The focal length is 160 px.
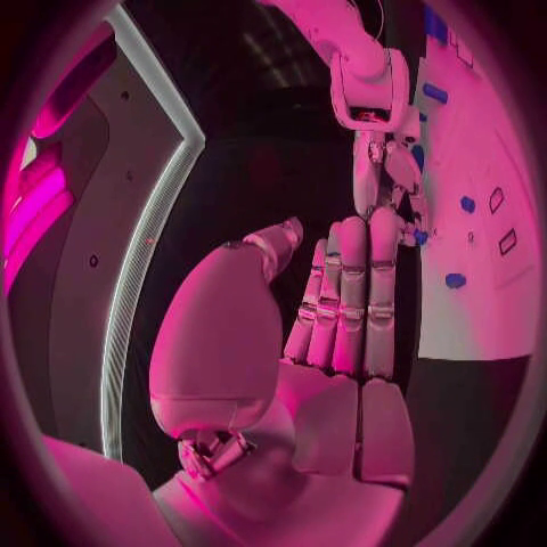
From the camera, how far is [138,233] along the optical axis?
35.51 inches
